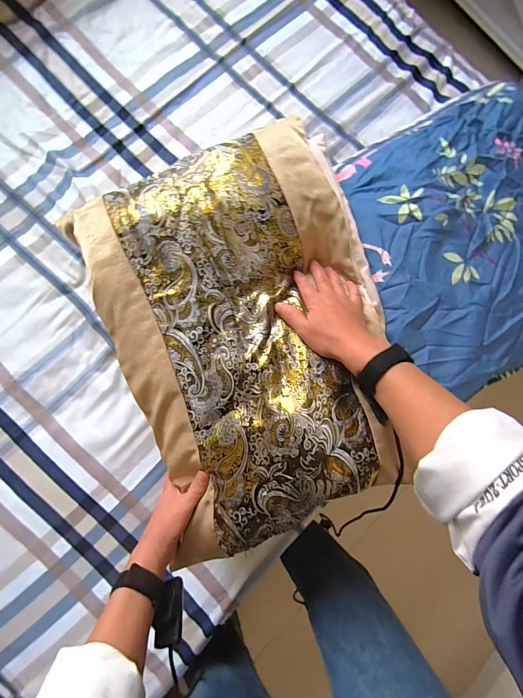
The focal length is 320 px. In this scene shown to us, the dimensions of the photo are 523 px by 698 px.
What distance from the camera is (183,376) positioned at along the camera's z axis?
1.508 ft

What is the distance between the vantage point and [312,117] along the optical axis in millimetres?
755

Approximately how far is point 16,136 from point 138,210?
49.2cm

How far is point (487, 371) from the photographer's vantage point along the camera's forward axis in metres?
0.49

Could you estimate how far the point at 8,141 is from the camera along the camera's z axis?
0.69 meters

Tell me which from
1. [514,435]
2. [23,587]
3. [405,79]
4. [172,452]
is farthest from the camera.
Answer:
[405,79]

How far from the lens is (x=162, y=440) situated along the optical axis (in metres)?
0.49

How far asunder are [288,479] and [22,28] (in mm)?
1105

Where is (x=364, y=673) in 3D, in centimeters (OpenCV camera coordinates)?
(14.9, 46.9, 46.5)

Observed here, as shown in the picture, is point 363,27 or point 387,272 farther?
point 363,27

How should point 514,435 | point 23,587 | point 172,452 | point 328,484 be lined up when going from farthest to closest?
point 23,587
point 172,452
point 328,484
point 514,435

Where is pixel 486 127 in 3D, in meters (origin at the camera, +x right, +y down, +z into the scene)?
(0.391, -0.385, 0.559)

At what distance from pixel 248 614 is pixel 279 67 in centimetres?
149.9

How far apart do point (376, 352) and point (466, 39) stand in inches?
71.89

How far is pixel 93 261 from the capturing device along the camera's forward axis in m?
0.47

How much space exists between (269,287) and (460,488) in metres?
0.34

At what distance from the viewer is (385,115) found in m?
0.76

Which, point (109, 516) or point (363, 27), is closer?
point (109, 516)

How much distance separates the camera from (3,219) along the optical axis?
0.68 m

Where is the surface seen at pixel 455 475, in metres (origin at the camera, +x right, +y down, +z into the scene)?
(0.169, 0.111, 0.280)

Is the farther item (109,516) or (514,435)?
(109,516)

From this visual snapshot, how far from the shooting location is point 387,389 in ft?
1.18

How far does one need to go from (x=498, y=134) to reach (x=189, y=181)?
54.2 cm
